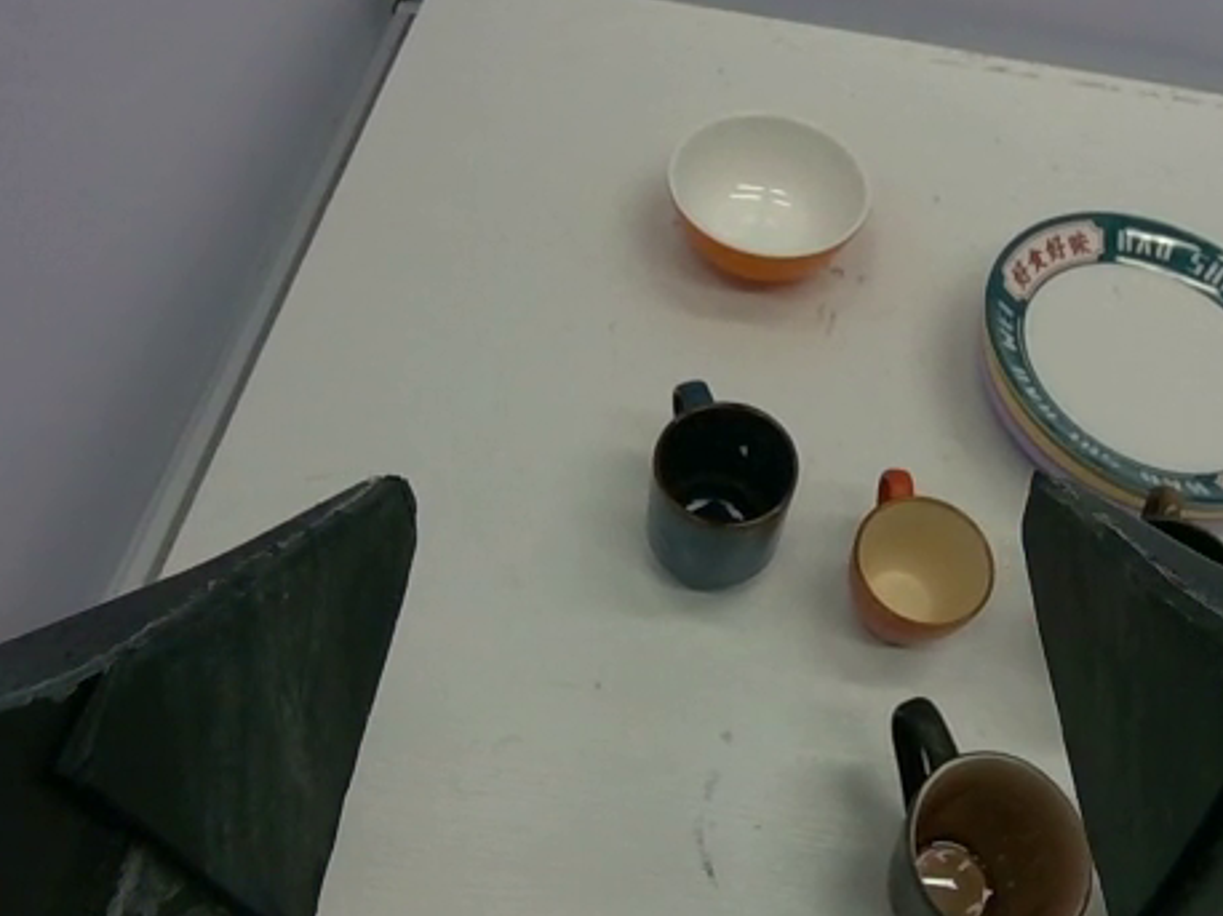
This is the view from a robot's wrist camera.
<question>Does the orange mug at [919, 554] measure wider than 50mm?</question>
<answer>Yes.</answer>
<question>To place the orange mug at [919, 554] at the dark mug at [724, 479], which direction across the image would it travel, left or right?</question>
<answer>Left.</answer>
